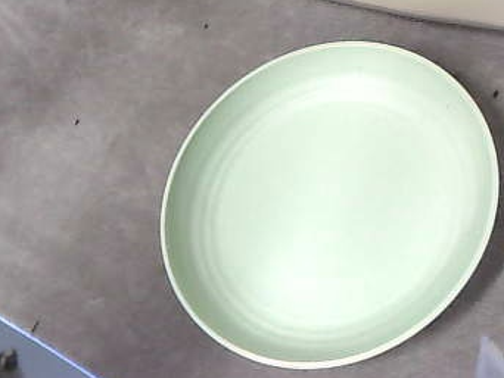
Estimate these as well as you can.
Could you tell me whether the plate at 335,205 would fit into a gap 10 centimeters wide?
no
